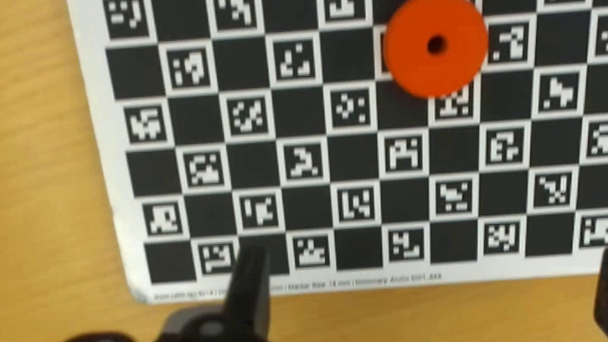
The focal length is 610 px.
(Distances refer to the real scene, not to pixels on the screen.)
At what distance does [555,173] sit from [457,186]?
0.039 metres

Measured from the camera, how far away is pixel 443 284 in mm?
270

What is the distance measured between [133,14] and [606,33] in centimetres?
17.4

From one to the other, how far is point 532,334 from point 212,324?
8.17 inches

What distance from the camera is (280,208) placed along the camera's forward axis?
252 millimetres

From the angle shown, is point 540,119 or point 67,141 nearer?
point 540,119

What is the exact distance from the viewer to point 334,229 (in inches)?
10.05

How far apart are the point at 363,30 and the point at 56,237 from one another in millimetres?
158

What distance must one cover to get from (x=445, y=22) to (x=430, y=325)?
13.7 cm

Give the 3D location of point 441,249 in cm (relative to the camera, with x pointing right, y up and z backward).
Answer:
(5.8, -3.3, -25.7)

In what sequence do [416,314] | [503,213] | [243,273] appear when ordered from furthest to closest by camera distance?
[416,314] → [503,213] → [243,273]

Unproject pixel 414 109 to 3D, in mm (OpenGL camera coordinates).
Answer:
(43, 24, -237)

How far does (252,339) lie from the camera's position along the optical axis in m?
0.111

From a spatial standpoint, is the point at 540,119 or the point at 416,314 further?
the point at 416,314

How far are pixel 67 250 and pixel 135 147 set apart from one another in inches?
2.50

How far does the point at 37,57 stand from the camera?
0.249 m

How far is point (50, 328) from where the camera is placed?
282 mm

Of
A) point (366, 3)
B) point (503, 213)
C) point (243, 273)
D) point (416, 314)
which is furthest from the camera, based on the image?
point (416, 314)

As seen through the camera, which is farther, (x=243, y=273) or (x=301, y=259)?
(x=301, y=259)

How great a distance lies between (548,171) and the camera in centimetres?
24.5

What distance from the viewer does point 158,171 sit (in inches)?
9.76

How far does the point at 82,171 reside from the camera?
261 mm

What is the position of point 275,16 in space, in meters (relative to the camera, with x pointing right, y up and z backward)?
(-0.010, 0.057, -0.226)
